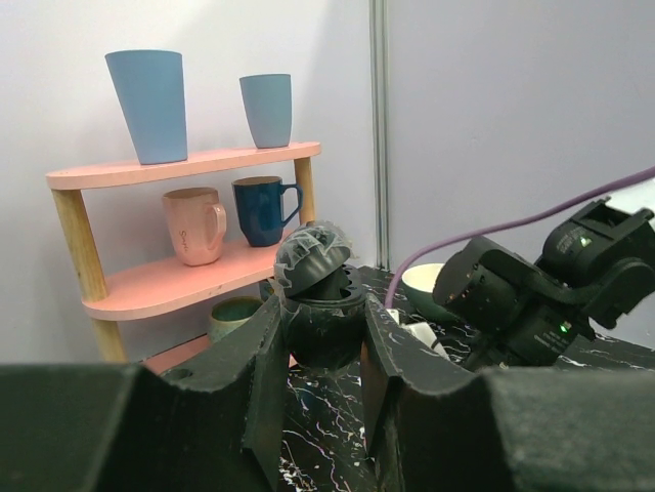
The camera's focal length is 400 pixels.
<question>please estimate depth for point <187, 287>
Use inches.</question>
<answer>21.5 inches, roughly.</answer>
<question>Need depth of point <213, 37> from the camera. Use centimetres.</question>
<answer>About 70.8 centimetres from the camera.</answer>
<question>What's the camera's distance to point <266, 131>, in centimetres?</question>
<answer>Approximately 61.4 centimetres.</answer>
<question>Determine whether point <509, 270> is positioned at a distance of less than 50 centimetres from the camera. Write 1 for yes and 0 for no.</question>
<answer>1</answer>
